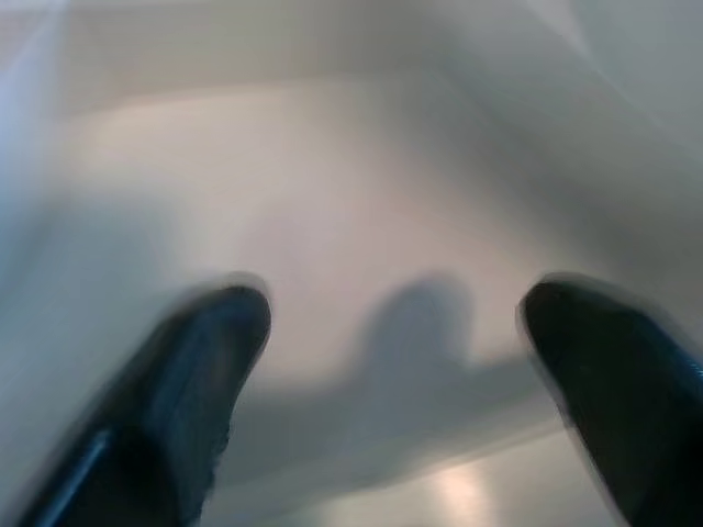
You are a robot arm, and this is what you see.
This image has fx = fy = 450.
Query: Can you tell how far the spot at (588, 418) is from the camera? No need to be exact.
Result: 8 centimeters.
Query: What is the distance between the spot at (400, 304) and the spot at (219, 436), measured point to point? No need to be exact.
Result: 6 centimeters.
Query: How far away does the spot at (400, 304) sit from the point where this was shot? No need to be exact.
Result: 13 centimeters.
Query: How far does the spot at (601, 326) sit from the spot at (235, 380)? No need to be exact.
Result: 7 centimeters.
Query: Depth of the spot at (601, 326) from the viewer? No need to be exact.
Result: 8 centimeters.
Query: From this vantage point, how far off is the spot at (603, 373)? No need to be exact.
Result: 7 centimeters.
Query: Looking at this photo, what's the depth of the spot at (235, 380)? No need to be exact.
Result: 8 centimeters.
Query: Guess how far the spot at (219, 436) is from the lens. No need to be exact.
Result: 8 centimeters.
